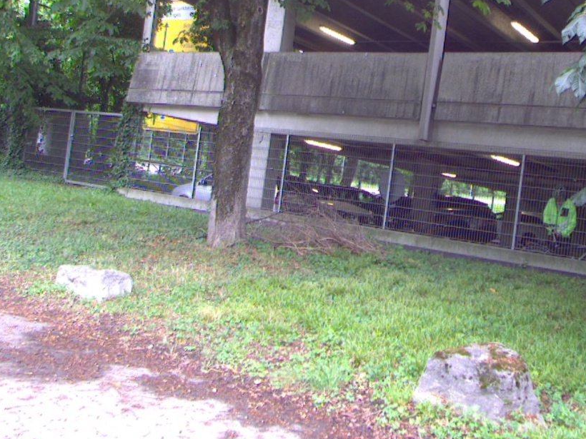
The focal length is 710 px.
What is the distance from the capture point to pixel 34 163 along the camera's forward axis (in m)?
23.2

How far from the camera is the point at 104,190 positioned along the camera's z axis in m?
17.4

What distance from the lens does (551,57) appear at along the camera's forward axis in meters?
11.0

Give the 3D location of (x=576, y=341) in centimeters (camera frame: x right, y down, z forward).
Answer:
(239, 100, 574)

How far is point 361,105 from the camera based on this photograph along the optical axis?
43.3 feet

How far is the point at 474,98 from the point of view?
464 inches

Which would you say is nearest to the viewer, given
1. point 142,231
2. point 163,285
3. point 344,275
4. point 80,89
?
point 163,285

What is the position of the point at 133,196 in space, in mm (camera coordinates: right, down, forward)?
(-3661, -534, 16967)

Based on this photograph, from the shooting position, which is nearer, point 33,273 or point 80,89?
point 33,273

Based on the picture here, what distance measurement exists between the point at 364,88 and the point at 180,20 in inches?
759

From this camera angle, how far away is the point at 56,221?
10.8 metres

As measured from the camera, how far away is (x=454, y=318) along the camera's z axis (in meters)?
6.20

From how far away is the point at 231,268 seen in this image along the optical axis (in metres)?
8.07

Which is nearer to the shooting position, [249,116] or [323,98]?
[249,116]

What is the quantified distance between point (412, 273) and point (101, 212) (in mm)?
6264

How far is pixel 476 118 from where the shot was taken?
1169 cm

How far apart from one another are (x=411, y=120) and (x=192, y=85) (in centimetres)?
571

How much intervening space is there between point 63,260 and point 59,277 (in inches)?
23.5

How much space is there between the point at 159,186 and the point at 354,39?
6.93 m

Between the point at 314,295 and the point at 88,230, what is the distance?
459 cm

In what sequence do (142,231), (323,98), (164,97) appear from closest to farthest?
(142,231) → (323,98) → (164,97)

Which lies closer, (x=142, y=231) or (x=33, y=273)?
(x=33, y=273)

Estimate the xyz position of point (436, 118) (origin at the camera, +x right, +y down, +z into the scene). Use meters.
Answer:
(2.55, -1.71, 12.21)
